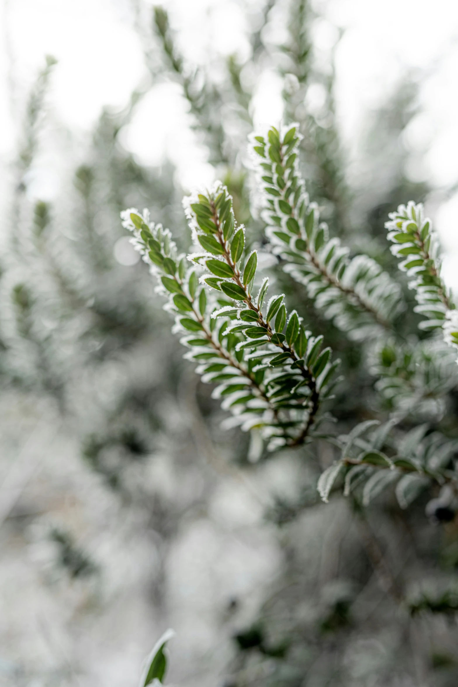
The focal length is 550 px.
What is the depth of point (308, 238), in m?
0.22
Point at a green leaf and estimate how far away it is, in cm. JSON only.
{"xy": [328, 479], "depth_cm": 19.0}
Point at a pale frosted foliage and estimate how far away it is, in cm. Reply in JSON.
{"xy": [315, 246], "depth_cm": 22.3}
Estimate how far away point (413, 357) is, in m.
0.24
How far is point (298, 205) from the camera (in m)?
0.21
